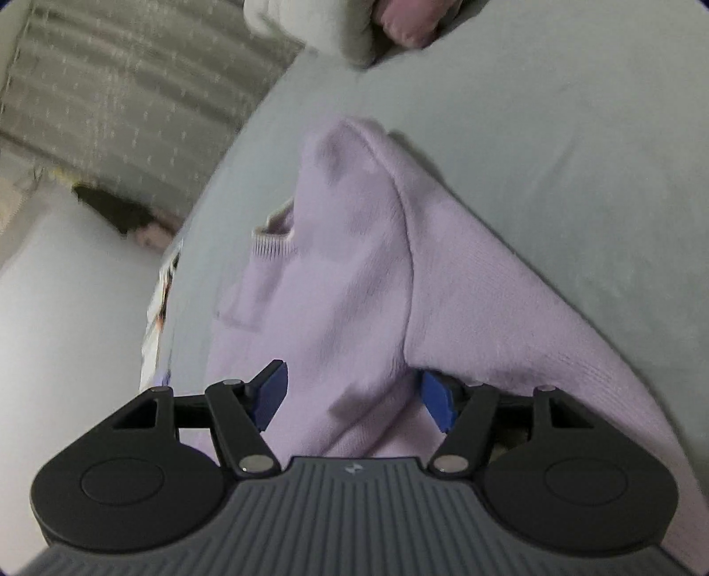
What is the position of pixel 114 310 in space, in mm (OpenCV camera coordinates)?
(-1728, 123, 1887)

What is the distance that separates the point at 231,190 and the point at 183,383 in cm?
57.4

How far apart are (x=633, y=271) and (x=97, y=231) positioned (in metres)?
3.03

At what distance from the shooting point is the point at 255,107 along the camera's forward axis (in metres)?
2.04

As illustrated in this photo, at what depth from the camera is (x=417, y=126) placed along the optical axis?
29.3cm

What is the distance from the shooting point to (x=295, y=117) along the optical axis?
67.6 centimetres

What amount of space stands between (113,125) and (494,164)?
2837mm

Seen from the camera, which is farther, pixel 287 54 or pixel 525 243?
pixel 287 54

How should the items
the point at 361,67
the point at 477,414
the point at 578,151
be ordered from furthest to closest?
the point at 361,67 → the point at 578,151 → the point at 477,414

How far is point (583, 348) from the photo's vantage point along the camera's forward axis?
0.323ft

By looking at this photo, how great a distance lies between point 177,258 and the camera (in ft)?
4.53

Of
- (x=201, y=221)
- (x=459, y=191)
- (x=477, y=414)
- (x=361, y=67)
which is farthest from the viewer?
(x=201, y=221)

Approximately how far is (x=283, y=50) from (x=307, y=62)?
1.22 meters

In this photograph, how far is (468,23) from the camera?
0.29 m

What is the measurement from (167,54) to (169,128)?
0.60 metres

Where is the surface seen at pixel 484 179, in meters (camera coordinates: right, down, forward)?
(0.087, -0.079, 0.208)

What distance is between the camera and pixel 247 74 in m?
1.84

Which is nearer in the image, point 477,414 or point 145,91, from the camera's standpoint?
point 477,414

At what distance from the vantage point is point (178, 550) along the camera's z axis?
33 millimetres

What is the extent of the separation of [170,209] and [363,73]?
2640 mm

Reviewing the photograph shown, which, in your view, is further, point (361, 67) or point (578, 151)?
point (361, 67)

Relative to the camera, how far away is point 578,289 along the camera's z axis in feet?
0.44

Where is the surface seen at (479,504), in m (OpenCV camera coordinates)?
(0.021, 0.037, 0.046)
